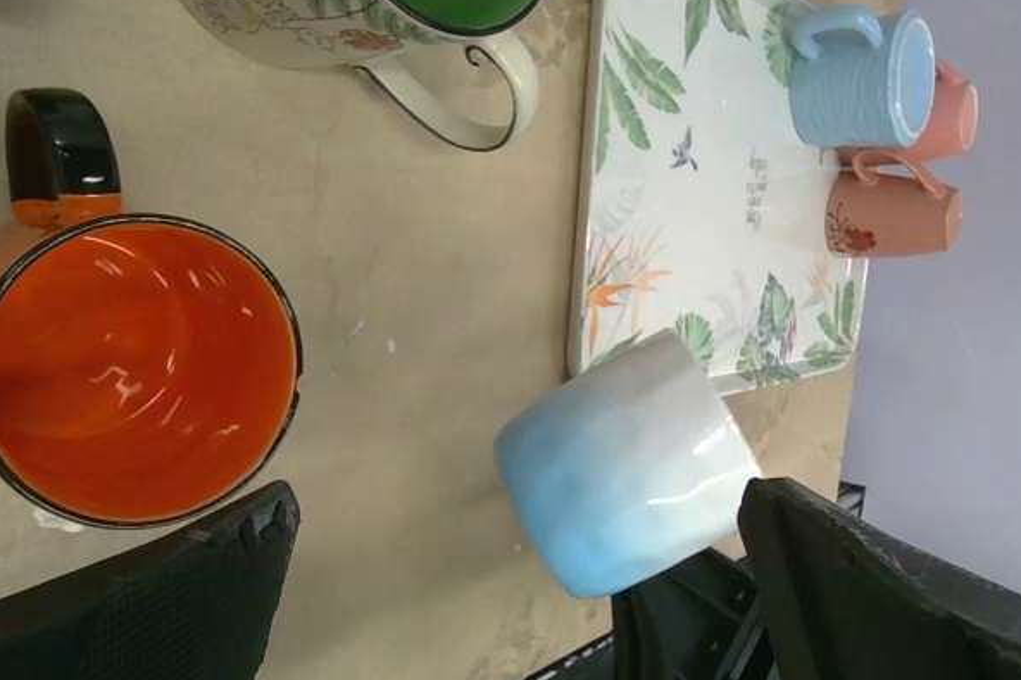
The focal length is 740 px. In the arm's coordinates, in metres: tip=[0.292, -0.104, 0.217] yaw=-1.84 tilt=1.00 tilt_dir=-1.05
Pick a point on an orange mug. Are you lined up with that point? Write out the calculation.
Orange mug: at (112, 349)
Going straight down, the gripper lands at: (162, 368)
Error right in the image ≈ -0.015 m
Error up in the image ≈ 0.008 m
Image right, in the arm's axes = (cos(yaw), sin(yaw)) = (cos(-1.84), sin(-1.84)) = (-0.266, -0.964)
Image up, in the arm's axes = (-sin(yaw), cos(yaw)) = (0.964, -0.266)
Move = error right × image right + error up × image up = -0.015 × (-0.266, -0.964) + 0.008 × (0.964, -0.266) = (0.012, 0.012) m
Goal = tip + move = (0.292, -0.104) + (0.012, 0.012) = (0.304, -0.092) m
Length of the move = √(0.012² + 0.012²) = 0.017 m
Lined up (within 0.02 m)? 0.017 < 0.02, so yes
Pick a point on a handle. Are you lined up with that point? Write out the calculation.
Handle: at (457, 130)
Going straight down, the gripper lands at: (162, 368)
Error right in the image ≈ 0.117 m
Error up in the image ≈ 0.094 m
Image right, in the arm's axes = (cos(yaw), sin(yaw)) = (cos(-1.84), sin(-1.84)) = (-0.266, -0.964)
Image up, in the arm's axes = (-sin(yaw), cos(yaw)) = (0.964, -0.266)
Move = error right × image right + error up × image up = 0.117 × (-0.266, -0.964) + 0.094 × (0.964, -0.266) = (0.059, -0.138) m
Goal = tip + move = (0.292, -0.104) + (0.059, -0.138) = (0.351, -0.242) m
Length of the move = √(0.059² + (-0.138)²) = 0.150 m
Lined up (within 0.02 m)? 0.150 ≥ 0.02, so no
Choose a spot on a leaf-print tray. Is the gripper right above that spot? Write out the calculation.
Leaf-print tray: at (706, 263)
Going straight down, the gripper lands at: (162, 368)
Error right in the image ≈ 0.383 m
Error up in the image ≈ 0.027 m
Image right, in the arm's axes = (cos(yaw), sin(yaw)) = (cos(-1.84), sin(-1.84)) = (-0.266, -0.964)
Image up, in the arm's axes = (-sin(yaw), cos(yaw)) = (0.964, -0.266)
Move = error right × image right + error up × image up = 0.383 × (-0.266, -0.964) + 0.027 × (0.964, -0.266) = (-0.076, -0.376) m
Goal = tip + move = (0.292, -0.104) + (-0.076, -0.376) = (0.216, -0.480) m
Length of the move = √((-0.076)² + (-0.376)²) = 0.384 m
Lined up (within 0.02 m)? 0.384 ≥ 0.02, so no
